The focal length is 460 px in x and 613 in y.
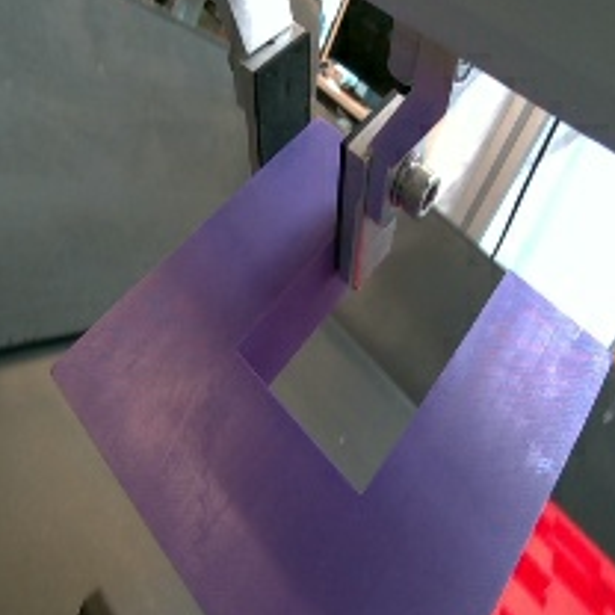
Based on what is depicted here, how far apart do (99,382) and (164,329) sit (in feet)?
0.085

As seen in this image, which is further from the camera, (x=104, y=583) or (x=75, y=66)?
(x=75, y=66)

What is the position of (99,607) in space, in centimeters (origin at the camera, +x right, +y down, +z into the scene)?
(-7.2, 7.8, 15.6)

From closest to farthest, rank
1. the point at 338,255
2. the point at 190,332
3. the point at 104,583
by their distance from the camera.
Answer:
the point at 190,332
the point at 338,255
the point at 104,583

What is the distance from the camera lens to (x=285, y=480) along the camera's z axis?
0.147 meters

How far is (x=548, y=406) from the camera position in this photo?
0.157 m

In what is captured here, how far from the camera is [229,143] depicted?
48.0cm

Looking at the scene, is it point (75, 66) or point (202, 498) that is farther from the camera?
point (75, 66)

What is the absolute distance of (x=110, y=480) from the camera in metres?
0.252

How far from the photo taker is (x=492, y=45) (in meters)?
0.095

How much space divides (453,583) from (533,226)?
1.824 feet

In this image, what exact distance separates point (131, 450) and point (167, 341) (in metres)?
0.032

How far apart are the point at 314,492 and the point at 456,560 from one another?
45 mm

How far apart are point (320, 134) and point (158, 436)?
123 mm

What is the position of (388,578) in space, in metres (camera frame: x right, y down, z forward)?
(0.024, 0.060, 0.135)

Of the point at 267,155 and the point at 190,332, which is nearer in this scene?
the point at 190,332

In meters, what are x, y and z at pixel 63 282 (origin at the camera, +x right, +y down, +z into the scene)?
(-0.162, -0.013, 0.301)

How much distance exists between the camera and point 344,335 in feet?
1.806

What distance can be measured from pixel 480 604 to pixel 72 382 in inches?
5.54

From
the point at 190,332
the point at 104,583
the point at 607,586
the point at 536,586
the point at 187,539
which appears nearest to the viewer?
the point at 187,539

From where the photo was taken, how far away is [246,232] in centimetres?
18.8

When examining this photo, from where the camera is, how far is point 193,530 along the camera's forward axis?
13.9 cm

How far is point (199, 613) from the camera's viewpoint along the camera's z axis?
0.230 m
